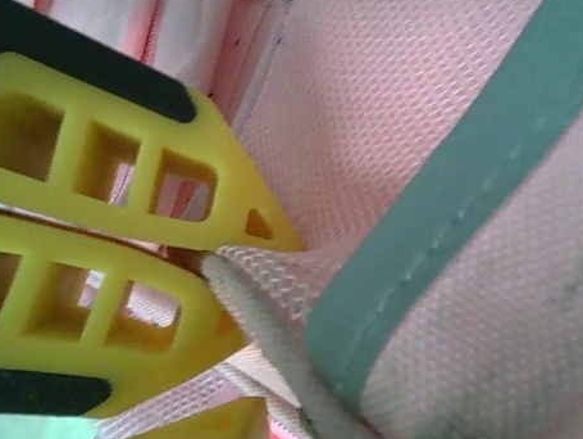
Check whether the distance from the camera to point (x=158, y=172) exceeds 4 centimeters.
yes
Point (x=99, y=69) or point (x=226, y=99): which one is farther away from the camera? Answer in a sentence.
Between point (x=99, y=69) and point (x=226, y=99), the object deeper in the scene is point (x=226, y=99).
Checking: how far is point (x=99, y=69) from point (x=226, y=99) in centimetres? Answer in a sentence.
The direct distance between point (x=99, y=69) and point (x=226, y=99) works out to 7.4 centimeters.
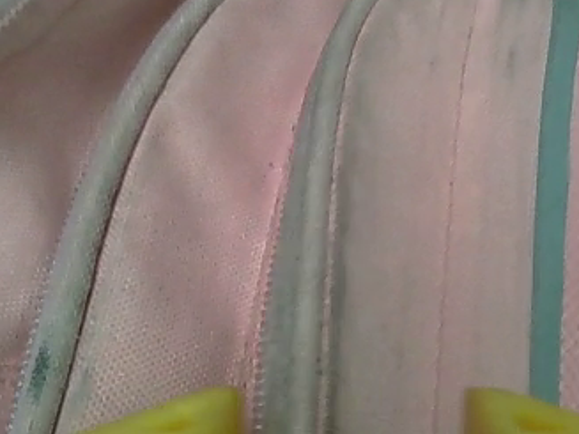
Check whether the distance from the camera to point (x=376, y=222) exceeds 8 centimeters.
yes
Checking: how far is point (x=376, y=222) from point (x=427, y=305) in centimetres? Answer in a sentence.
The direct distance between point (x=376, y=222) and point (x=427, y=305) works out to 1.8 centimeters.
